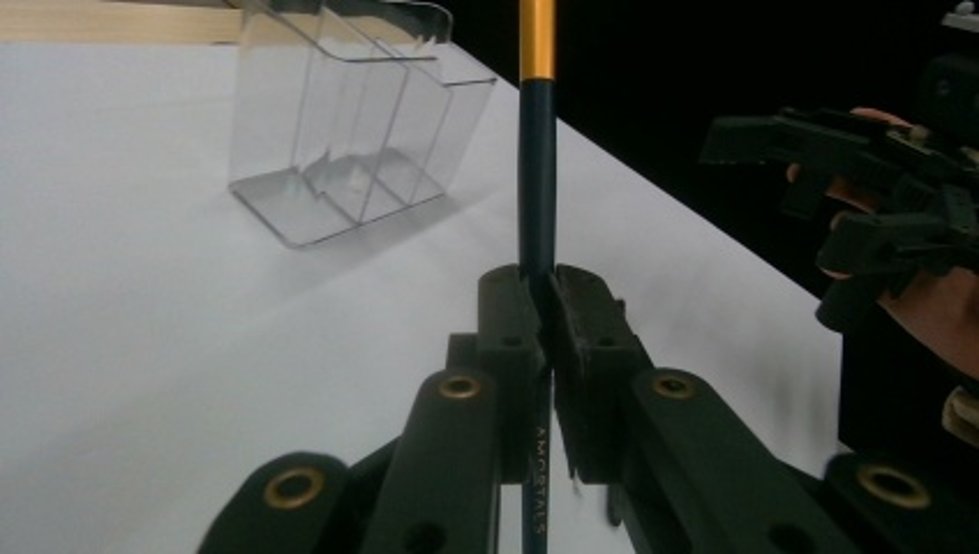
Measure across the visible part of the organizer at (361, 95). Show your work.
Real size ≈ 12.8 cm
Edge pixels: (234, 118), (472, 130)
Size in the image = √((472 − 234)² + (130 − 118)²) = 238 px
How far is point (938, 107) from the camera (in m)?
0.240
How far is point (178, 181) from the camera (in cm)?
24.9
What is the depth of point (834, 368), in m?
0.390
